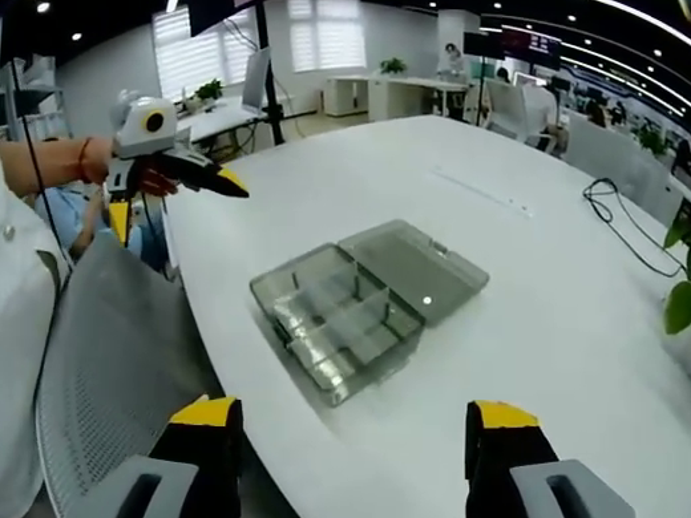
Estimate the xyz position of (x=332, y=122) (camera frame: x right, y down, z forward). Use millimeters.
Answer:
(-217, -2226, 4202)

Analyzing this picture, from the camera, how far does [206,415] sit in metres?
0.08

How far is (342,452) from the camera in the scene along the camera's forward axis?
0.20 meters

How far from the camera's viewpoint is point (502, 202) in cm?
51.1

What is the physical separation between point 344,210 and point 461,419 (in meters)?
0.39

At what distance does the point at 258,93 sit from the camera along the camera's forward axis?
2.703 feet

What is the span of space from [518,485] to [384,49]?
6.18m

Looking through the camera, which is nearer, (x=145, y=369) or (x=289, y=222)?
(x=145, y=369)

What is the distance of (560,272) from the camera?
345mm

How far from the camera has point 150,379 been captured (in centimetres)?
21.3

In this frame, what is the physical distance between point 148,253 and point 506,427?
3.752 feet

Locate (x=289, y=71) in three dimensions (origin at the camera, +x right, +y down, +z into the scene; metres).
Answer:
(-1.029, -3.396, 4.162)

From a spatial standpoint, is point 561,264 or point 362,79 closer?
point 561,264

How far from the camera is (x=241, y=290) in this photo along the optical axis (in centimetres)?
36.1

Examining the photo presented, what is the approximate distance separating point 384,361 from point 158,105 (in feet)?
1.19

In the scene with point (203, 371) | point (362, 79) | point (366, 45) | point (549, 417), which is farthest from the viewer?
point (366, 45)

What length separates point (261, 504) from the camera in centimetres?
15.9

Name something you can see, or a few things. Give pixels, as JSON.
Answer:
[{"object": "box", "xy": [338, 315]}]
